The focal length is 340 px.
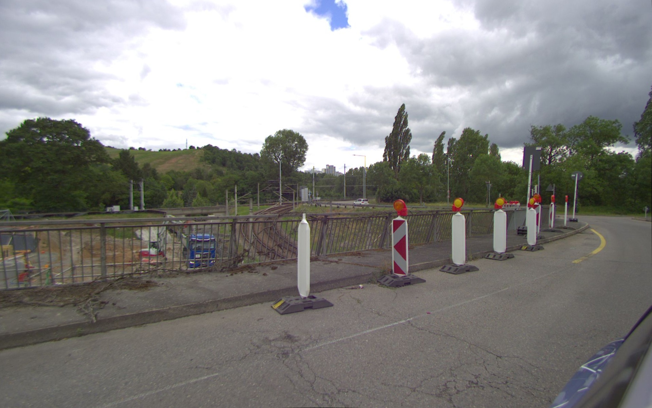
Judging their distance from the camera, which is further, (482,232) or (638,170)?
(638,170)

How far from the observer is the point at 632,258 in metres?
8.47

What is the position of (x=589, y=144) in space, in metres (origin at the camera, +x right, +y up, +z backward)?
(46.63, 9.37, -58.80)

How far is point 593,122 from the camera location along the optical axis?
61223 mm

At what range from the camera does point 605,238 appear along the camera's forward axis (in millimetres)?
13183

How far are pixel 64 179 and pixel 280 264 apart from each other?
60.2 m

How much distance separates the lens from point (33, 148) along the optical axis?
216 feet

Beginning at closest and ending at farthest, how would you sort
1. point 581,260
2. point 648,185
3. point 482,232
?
point 581,260 → point 482,232 → point 648,185

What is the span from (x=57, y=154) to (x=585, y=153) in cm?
9209

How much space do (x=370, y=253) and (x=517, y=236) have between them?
7121 mm

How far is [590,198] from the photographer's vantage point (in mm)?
60741

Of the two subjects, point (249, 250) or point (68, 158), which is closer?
point (249, 250)

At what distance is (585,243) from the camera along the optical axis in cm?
1136

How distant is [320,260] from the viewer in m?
36.4

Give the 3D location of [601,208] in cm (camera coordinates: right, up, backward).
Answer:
(4610, -136, -5553)

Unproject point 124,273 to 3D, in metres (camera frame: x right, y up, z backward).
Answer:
(-19.37, -6.90, -33.11)

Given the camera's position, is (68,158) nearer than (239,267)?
No

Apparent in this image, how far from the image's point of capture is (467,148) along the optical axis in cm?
7891

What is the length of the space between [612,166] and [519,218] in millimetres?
56063

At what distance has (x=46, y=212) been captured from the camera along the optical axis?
232 ft

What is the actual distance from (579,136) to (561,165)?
14883mm

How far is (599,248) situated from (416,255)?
661 cm

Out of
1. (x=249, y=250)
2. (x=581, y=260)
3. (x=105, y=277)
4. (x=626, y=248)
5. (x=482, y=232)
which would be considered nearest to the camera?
(x=249, y=250)
